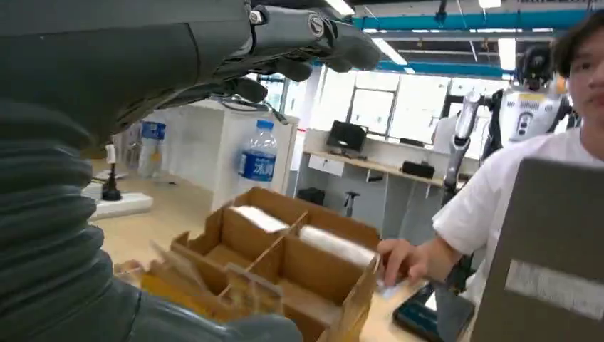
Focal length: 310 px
### From the camera, how far is the box at [285, 250]? Give it in cm.
approximately 35.6 centimeters

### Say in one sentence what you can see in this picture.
A dark robotic arm and hand reach over a table with a divided cardboard box, while a person in a white T-shirt sits by a laptop on the right.

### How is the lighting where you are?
It is bright, with ceiling lights on and daylight coming through the windows.

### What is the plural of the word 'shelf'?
Shelves.

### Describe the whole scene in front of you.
You are in a bright, office-like room with windows, desks and a monitor at the back. In front of you is an open cardboard box with compartments, with a blue-labelled water bottle behind it and a person in a white top on the right. A humanoid robot stands in the background behind that person.

